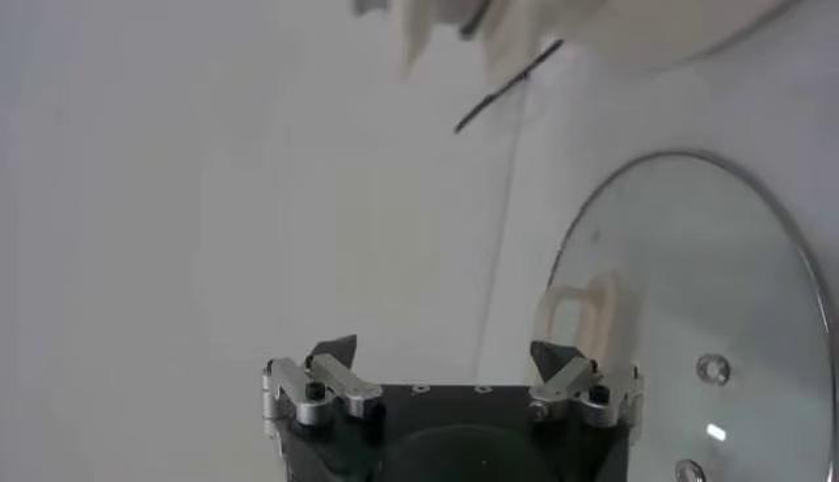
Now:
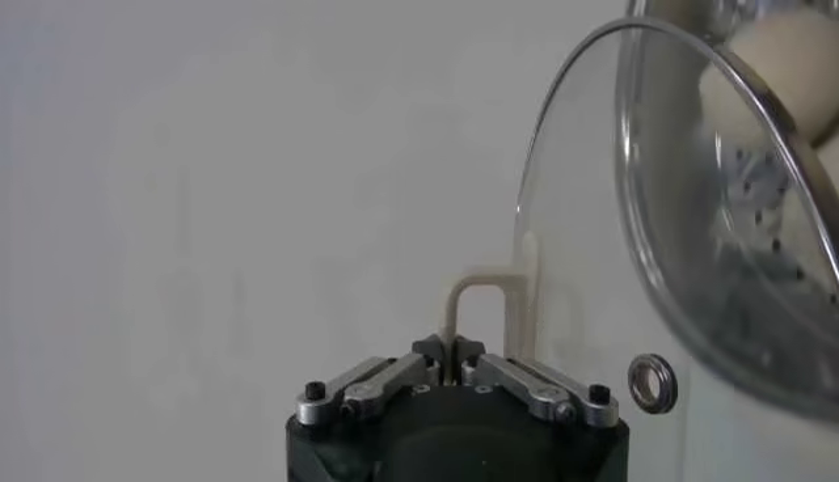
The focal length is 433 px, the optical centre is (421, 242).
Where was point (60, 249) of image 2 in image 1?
out of view
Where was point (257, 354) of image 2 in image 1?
[61, 181]
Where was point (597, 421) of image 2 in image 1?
on the gripper
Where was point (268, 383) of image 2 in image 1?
[69, 213]
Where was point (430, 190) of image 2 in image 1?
[262, 40]
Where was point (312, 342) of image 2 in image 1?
[124, 176]
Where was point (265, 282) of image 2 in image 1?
[78, 105]
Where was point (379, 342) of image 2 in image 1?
[195, 185]
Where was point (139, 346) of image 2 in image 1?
out of view
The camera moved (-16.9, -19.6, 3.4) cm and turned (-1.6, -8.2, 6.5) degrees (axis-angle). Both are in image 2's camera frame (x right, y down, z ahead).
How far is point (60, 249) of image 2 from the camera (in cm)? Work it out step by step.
Same point in image 1: out of view, so can't triangulate
Depth ~ 55.3 cm
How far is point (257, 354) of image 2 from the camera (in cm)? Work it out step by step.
Same point in image 1: (61, 181)
Lens distortion: small
Without the rotation = (61, 181) rotated by (1.6, 8.2, -6.5) degrees = (150, 209)
Parallax in y = 209 - 354 = -145 px
Pixels from centre = 209 - 242 = -33 px
Depth = (focal length * move down - pixels from centre * move ahead) / parallax = (433 * (-19.6) - (-33) * 3.4) / (-145) = (-8486.8 - (-112.2)) / (-145) = -8374.6 / (-145) = 57.8 cm
